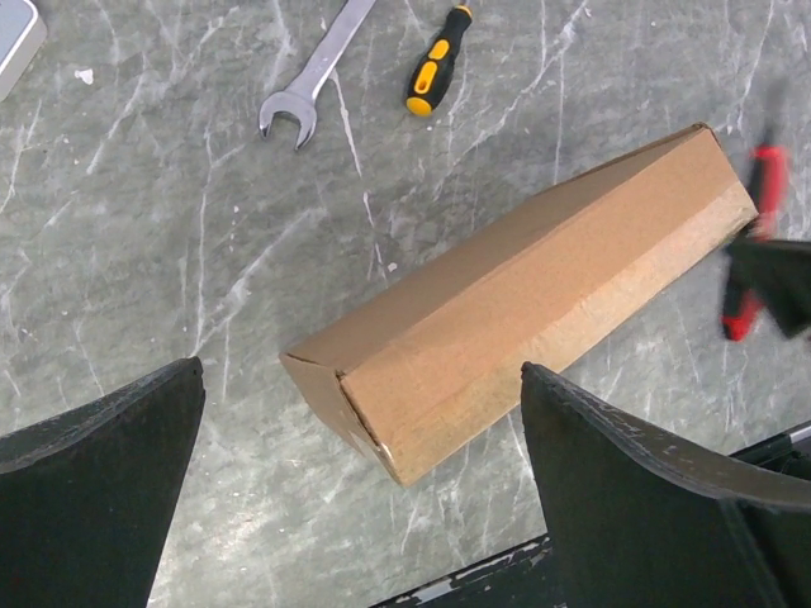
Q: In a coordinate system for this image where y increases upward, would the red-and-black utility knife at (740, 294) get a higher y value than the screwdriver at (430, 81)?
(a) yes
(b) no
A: (b) no
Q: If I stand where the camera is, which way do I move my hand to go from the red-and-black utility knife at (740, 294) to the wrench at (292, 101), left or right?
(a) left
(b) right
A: (a) left
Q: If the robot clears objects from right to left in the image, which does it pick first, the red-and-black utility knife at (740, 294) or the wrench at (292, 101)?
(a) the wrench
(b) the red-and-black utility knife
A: (b) the red-and-black utility knife
